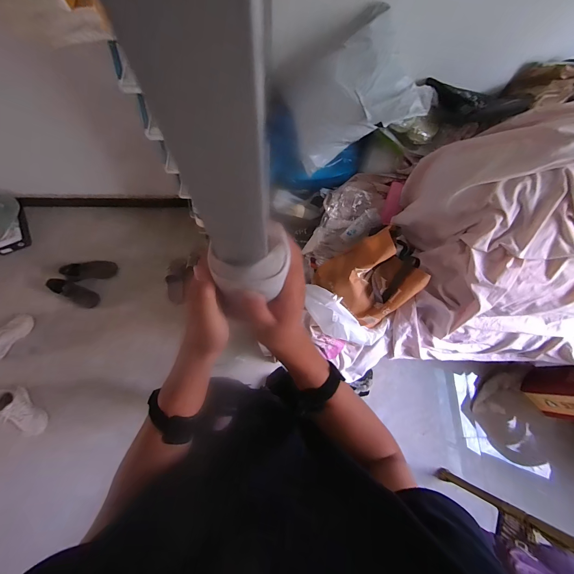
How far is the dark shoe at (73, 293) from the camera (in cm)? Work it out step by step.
Edges: (47, 280), (98, 304)
Actual size across the view ≈ 30.9 cm
Size in pixels = sqrt((98 - 47)^2 + (304 - 280)^2) = 56 px
Focal length ≈ 280 px
Distance from the camera = focal length * actual size / size in pixels = 280 * 30.9 / 56 = 154.5 cm
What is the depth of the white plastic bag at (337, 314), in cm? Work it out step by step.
Edges: (305, 295), (382, 336)
Actual size across the view ≈ 28.2 cm
Size in pixels = sqrt((382 - 305)^2 + (336 - 295)^2) = 87 px
Distance from the camera = focal length * actual size / size in pixels = 280 * 28.2 / 87 = 90.8 cm
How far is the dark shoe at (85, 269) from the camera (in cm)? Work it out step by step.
Edges: (58, 272), (118, 268)
Actual size across the view ≈ 33.8 cm
Size in pixels = sqrt((118 - 58)^2 + (272 - 268)^2) = 60 px
Distance from the camera = focal length * actual size / size in pixels = 280 * 33.8 / 60 = 157.7 cm
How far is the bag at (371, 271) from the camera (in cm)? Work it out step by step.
Edges: (317, 285), (392, 227)
Actual size across the view ≈ 31.9 cm
Size in pixels = sqrt((392 - 317)^2 + (285 - 227)^2) = 95 px
Distance from the camera = focal length * actual size / size in pixels = 280 * 31.9 / 95 = 94.0 cm
